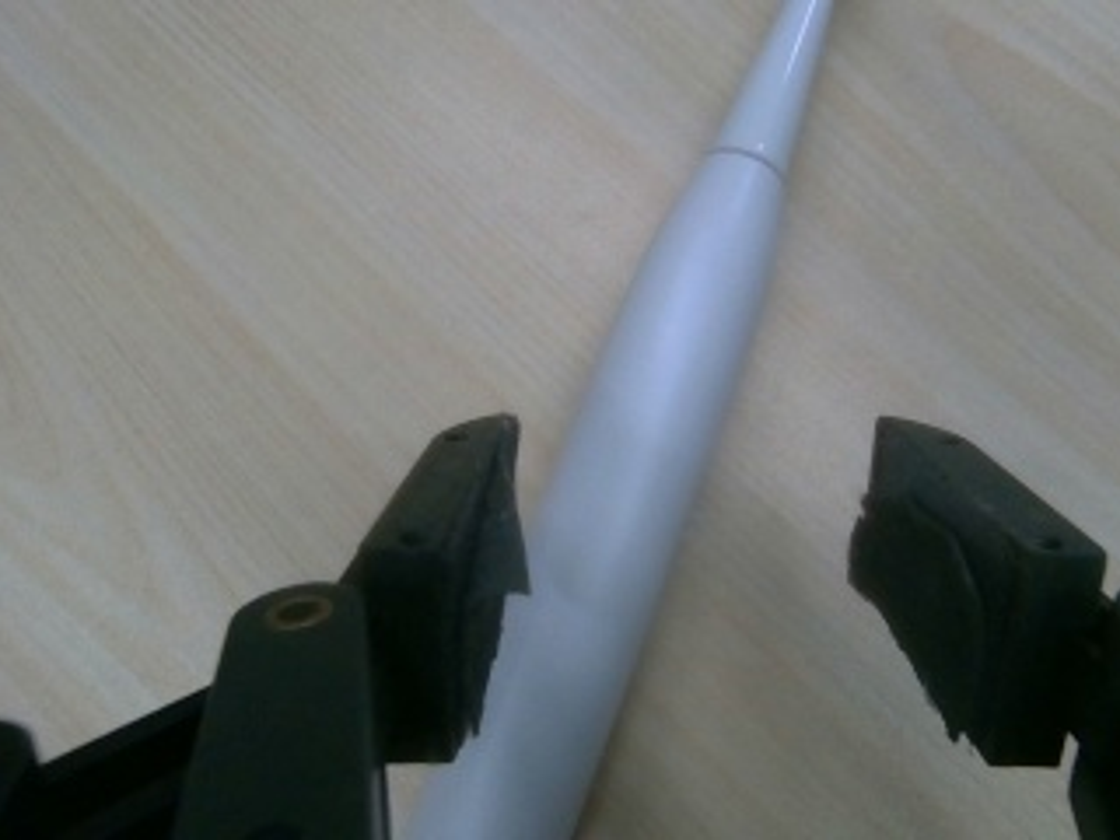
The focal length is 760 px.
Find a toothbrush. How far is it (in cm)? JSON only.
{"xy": [505, 796], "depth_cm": 11.0}
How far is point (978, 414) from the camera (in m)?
0.144
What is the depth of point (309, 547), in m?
0.147
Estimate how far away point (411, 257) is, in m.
0.155
